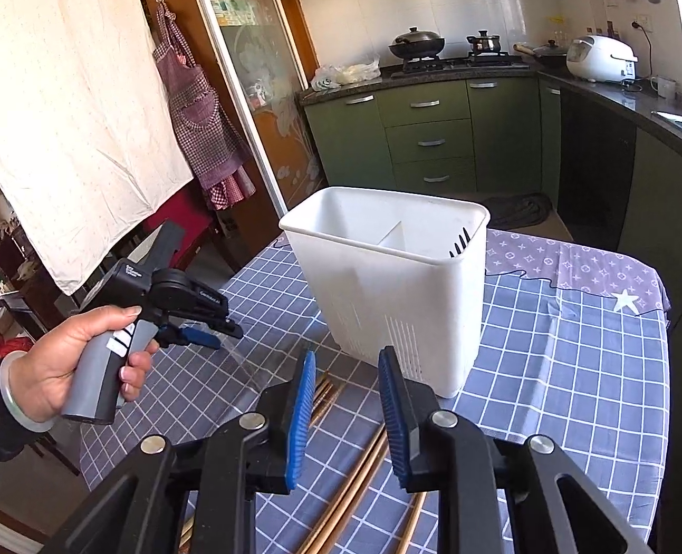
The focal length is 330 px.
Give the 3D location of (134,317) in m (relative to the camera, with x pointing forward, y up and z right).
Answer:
(0.233, -0.034, -0.174)

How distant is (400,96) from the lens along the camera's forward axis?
1437 millimetres

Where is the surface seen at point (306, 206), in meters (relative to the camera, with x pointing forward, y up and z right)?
(0.253, 0.056, -0.027)

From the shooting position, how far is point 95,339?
7.78 inches

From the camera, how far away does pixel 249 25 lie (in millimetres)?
1116

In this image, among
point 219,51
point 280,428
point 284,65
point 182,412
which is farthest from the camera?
point 284,65

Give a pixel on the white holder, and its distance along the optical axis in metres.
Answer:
(387, 292), 0.201 metres

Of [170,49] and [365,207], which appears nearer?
[365,207]

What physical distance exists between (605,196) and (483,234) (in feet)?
3.622

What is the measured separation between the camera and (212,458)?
61 mm

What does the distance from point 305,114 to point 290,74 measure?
0.255 metres

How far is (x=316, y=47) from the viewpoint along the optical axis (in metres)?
1.749

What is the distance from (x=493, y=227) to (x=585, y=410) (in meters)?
1.531

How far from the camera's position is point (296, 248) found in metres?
0.237

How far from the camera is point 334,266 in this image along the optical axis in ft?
0.726

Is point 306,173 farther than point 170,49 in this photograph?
Yes

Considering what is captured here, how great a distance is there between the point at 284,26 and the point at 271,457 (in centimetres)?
202.6

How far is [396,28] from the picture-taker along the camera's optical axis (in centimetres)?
157.4
